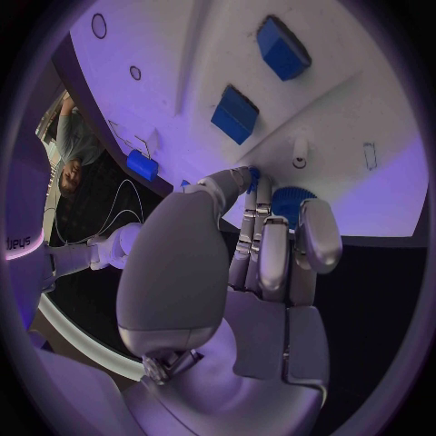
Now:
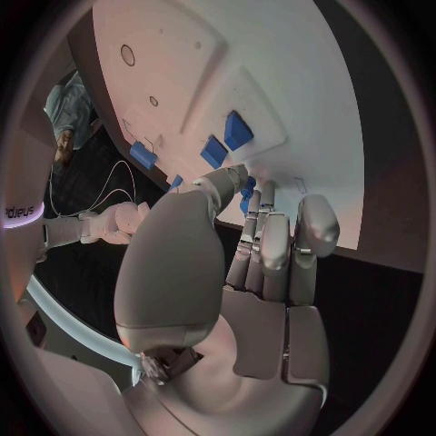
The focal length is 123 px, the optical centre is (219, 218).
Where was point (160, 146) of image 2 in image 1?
[158, 148]
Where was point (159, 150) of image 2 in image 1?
[158, 153]
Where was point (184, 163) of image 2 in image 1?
[190, 160]
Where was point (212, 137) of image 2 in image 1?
[228, 89]
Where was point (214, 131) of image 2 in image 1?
[233, 76]
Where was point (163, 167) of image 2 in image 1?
[166, 176]
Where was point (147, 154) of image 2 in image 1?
[145, 162]
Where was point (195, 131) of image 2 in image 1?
[199, 93]
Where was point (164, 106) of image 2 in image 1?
[150, 74]
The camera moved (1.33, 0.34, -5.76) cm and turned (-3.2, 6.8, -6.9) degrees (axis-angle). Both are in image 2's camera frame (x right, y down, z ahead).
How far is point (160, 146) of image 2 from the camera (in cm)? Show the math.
Same point in image 1: (158, 148)
Lens distortion: too large to triangulate
Estimated depth ~ 20.2 cm
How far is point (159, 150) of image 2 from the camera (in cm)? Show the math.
Same point in image 1: (158, 153)
Lens distortion: too large to triangulate
Estimated depth ~ 21.7 cm
